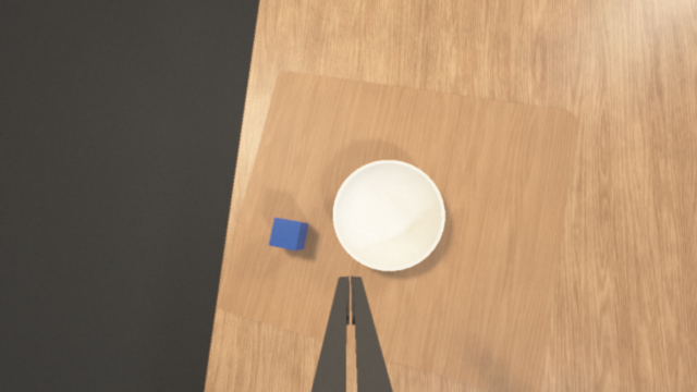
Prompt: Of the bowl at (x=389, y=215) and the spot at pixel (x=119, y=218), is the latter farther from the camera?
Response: Yes

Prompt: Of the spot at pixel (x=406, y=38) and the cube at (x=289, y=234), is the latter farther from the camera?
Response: No

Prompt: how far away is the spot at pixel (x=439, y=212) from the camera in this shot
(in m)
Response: 0.303 meters

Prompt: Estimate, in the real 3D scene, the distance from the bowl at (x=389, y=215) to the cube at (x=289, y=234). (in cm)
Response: 11.9 centimeters

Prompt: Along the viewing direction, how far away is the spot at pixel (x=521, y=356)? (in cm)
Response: 29.5 centimeters

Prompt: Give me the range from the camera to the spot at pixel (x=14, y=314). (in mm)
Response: 1266 millimeters

